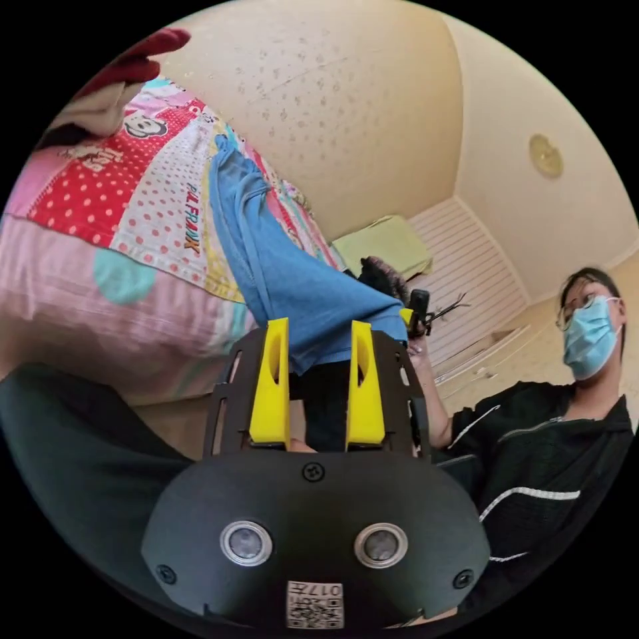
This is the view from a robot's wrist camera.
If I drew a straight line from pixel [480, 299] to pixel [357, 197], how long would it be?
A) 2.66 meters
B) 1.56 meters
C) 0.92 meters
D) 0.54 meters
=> A)
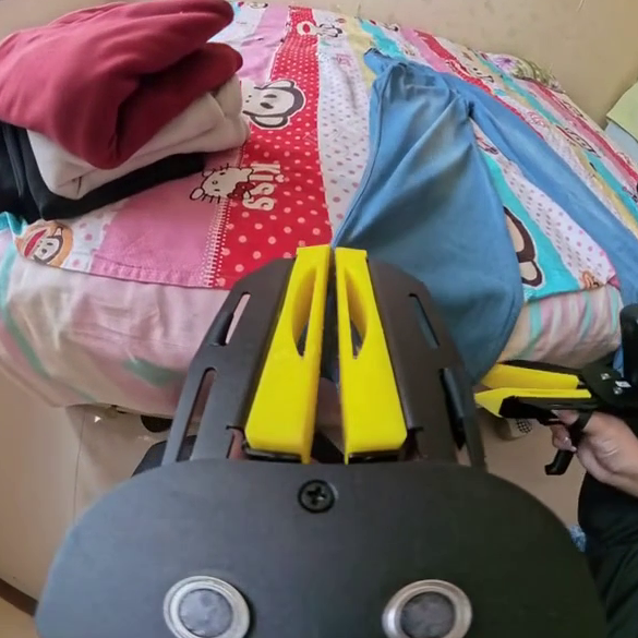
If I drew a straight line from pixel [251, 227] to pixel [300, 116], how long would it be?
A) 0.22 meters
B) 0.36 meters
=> B)
